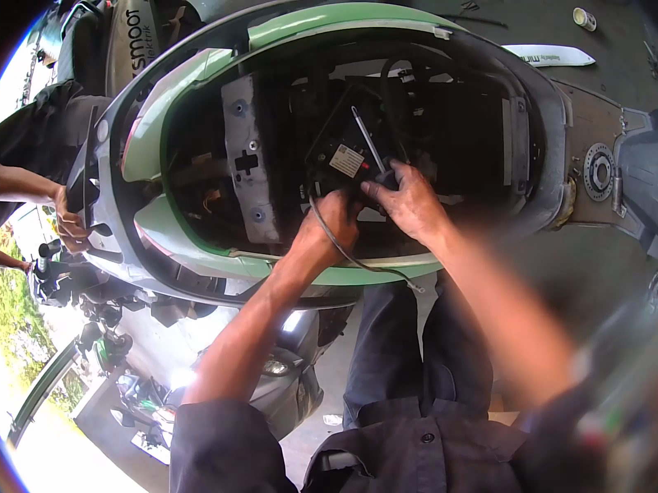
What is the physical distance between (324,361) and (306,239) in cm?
167.3

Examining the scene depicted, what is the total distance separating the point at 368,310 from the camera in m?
0.642

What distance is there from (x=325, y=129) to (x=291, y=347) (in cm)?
80.5

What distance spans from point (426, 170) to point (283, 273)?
0.395 metres

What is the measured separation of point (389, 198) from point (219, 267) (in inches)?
10.96

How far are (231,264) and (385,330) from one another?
36.4 centimetres

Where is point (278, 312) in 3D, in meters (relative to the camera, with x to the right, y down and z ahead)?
(-0.055, 0.069, 0.258)

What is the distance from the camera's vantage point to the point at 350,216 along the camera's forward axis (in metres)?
0.311

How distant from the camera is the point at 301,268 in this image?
269mm

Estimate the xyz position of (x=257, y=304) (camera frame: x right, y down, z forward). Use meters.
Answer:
(-0.076, 0.061, 0.257)

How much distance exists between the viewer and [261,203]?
0.979ft

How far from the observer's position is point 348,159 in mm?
331

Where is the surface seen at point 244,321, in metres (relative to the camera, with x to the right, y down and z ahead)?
(-0.091, 0.079, 0.252)

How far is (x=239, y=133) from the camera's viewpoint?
264 millimetres

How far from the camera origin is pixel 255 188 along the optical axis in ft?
0.959

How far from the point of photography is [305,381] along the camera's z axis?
84.8 centimetres

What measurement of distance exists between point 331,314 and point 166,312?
30.27 inches

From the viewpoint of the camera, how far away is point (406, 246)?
1.450 ft
